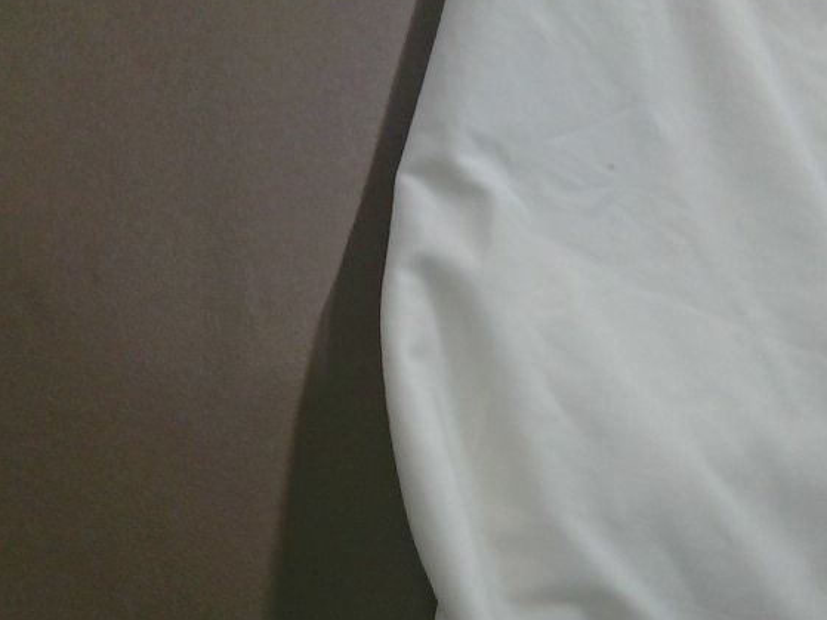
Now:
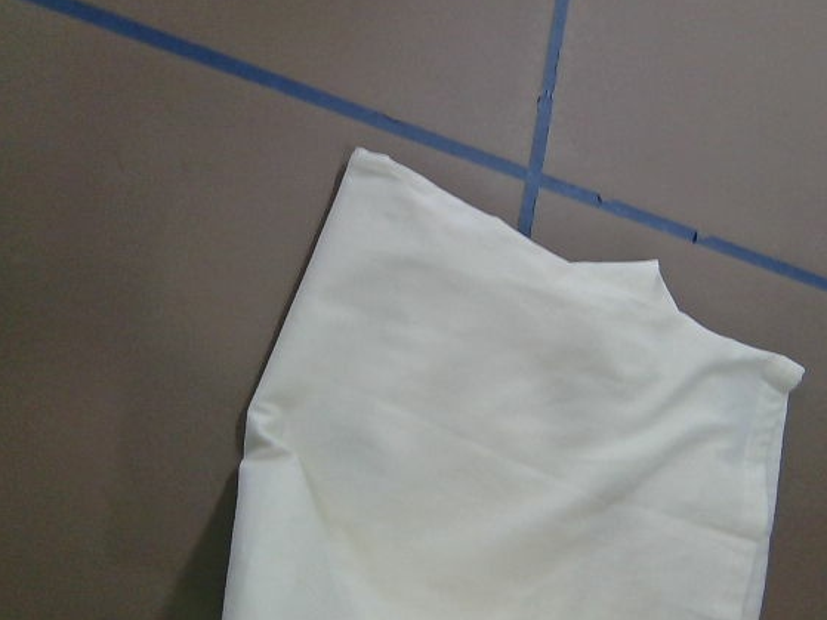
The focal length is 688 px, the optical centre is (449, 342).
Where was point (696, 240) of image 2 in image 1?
out of view
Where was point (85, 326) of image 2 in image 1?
out of view
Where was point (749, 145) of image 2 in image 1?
out of view
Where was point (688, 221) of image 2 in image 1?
out of view
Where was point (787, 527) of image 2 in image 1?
out of view
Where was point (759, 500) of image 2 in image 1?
out of view
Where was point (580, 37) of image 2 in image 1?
out of view
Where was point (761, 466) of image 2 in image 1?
out of view
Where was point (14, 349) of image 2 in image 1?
out of view
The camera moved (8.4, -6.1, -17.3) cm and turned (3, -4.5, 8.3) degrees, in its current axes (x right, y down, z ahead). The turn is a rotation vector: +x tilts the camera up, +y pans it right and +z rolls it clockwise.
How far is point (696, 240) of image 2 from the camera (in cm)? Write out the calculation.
In image 1: out of view, so can't triangulate
Estimated depth ≈ 47.5 cm
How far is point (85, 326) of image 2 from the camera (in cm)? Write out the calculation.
In image 1: out of view, so can't triangulate
Estimated depth ≈ 34.1 cm
